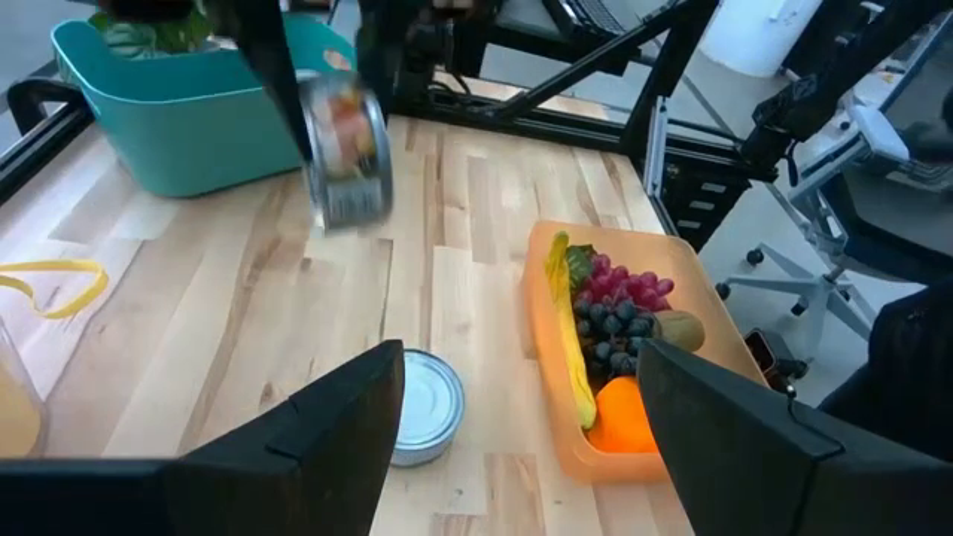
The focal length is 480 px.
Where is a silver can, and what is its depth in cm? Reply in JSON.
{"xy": [422, 405], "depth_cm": 36.1}
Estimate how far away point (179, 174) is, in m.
0.47
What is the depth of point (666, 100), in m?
0.74
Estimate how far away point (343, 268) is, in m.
0.49
